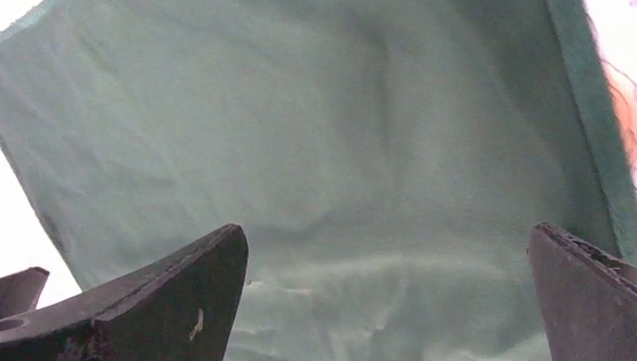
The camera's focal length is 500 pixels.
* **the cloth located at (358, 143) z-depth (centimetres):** 18.6
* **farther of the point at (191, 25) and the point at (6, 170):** point at (6, 170)
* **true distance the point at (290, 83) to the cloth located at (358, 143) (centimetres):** 3.6
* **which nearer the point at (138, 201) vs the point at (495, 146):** point at (495, 146)
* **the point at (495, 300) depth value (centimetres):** 17.5
